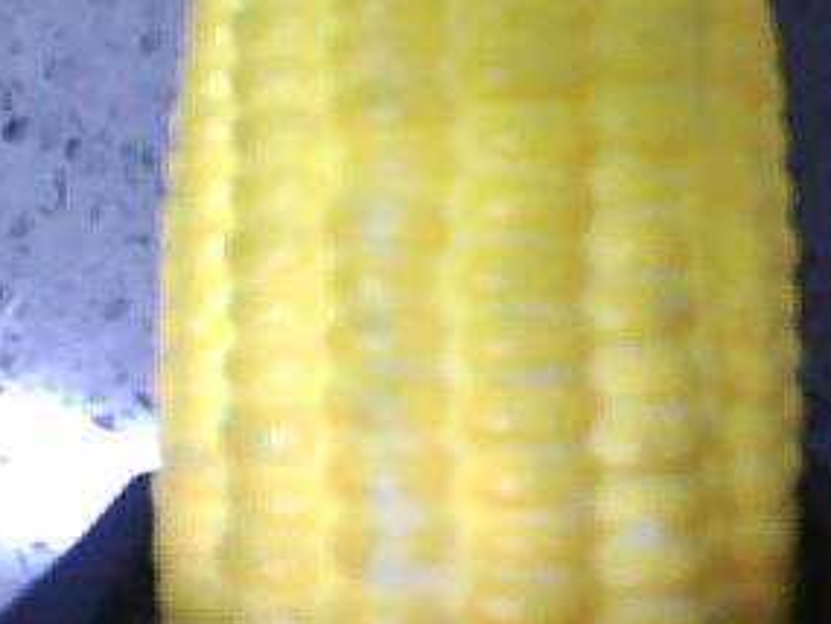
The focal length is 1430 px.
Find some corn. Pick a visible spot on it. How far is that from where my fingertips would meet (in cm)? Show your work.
Where the fingertips would meet: at (482, 570), depth ~ 11.7 cm
Corn: at (476, 479), depth ~ 7.7 cm
Forward = object depth - fingertip depth = 7.7 - 11.7 = -4.0 cm
Right of the fingertips ~ -0.1 cm
Down from the fingertips ~ -1.6 cm
Distance = sqrt(forward**2 + right**2 + down**2) = sqrt((-4.0)**2 + (-0.1)**2 + (-1.6)**2) = 4.3 cm
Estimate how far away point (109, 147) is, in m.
0.136
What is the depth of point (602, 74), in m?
0.082
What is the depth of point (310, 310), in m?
0.081
